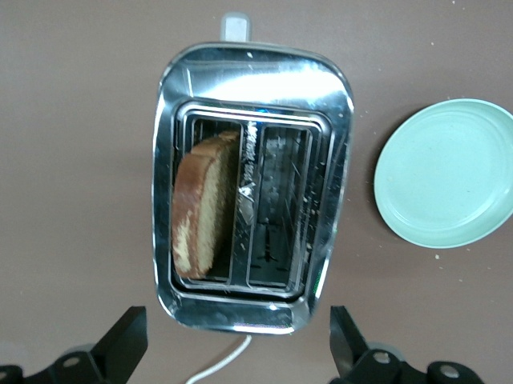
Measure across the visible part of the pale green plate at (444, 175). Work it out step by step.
Real size ≈ 19.8 cm
Edge pixels: (443, 102), (443, 247)
Size in pixels = 247 − 102 = 145 px
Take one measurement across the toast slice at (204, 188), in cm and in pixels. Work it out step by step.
Real size ≈ 10.9 cm
Edge pixels: (196, 278), (209, 138)
Size in pixels = √((209 − 196)² + (278 − 138)²) = 141 px
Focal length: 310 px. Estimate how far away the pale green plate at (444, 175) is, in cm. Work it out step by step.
Distance from the camera = focal length × real size ÷ size in pixels = 310 × 19.8 ÷ 145 = 42.3 cm
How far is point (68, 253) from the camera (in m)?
0.466
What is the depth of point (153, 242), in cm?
25.6
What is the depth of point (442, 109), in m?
0.382
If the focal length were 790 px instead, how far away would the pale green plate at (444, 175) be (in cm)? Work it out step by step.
Distance from the camera = focal length × real size ÷ size in pixels = 790 × 19.8 ÷ 145 = 107.9 cm
